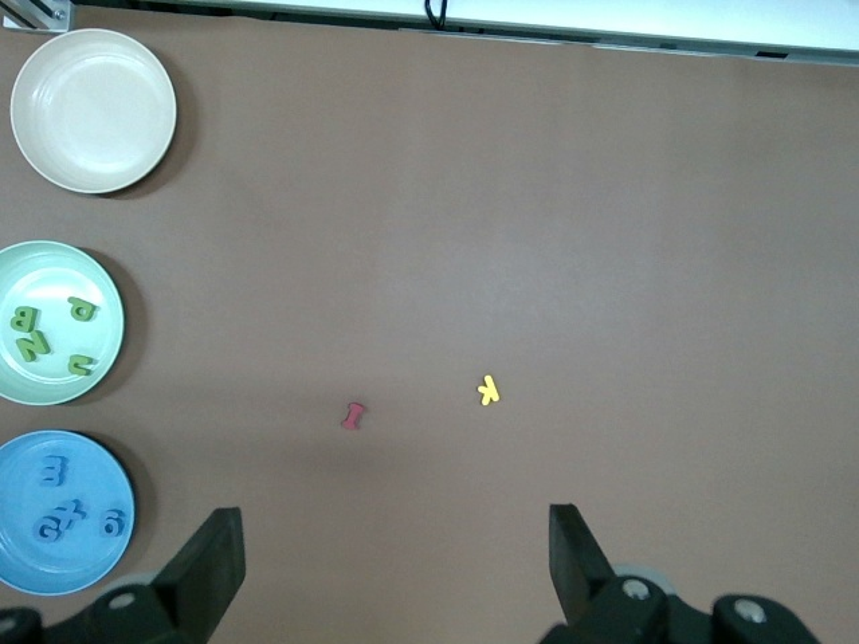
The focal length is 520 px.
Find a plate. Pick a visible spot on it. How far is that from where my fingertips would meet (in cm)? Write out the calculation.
Where the fingertips would meet: pixel (398, 513), depth ≈ 16.4 cm
Plate: pixel (94, 99), depth ≈ 64.1 cm
Ahead = object depth − fingertip depth = 64.1 − 16.4 = 47.7 cm
Right of the fingertips ≈ -41.0 cm
Down from the fingertips ≈ -34.0 cm
Straight-line distance = √(ahead² + right² + down²) = √(47.7² + (-41.0)² + (-34.0)²) = 71.5 cm
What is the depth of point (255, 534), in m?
0.638
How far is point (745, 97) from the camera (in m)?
0.638
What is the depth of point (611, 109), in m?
0.639
